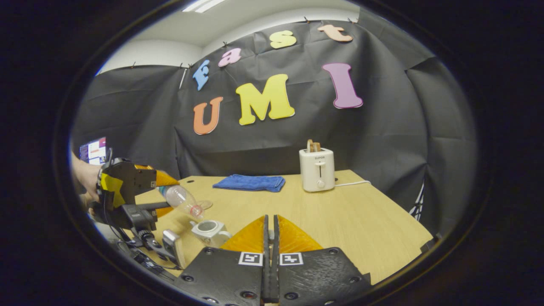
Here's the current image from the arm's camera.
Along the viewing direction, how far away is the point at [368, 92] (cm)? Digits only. 46.3
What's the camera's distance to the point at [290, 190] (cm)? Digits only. 52.9
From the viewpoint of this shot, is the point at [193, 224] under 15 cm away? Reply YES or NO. NO
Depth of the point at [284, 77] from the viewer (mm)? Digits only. 658
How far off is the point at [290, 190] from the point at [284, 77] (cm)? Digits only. 68.3
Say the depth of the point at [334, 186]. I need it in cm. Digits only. 46.9
